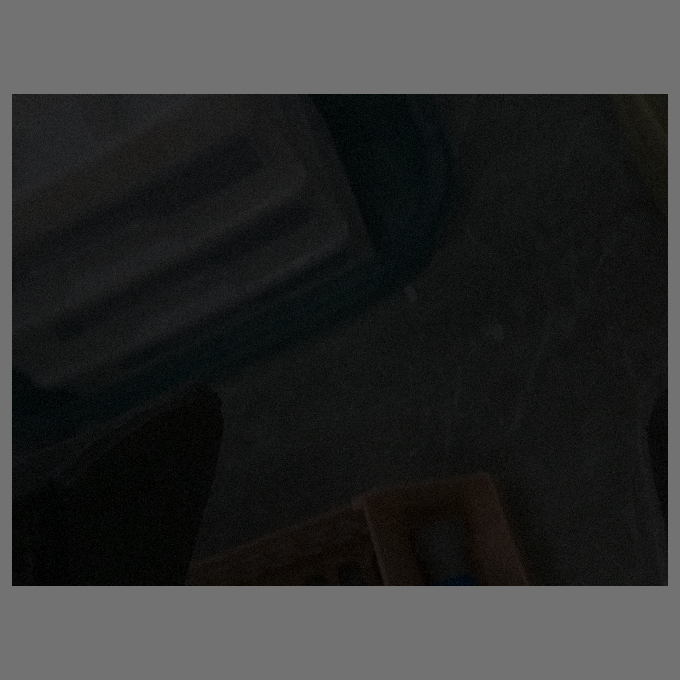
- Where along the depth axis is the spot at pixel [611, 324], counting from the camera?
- 472mm
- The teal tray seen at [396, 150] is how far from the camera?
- 570mm
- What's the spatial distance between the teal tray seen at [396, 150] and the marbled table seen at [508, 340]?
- 178mm
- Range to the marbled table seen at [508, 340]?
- 496mm
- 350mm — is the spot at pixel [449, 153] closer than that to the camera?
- no
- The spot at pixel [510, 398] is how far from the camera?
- 481mm
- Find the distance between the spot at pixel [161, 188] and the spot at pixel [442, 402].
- 221mm
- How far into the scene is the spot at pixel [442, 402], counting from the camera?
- 499mm
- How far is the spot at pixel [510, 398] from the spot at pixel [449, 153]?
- 166mm
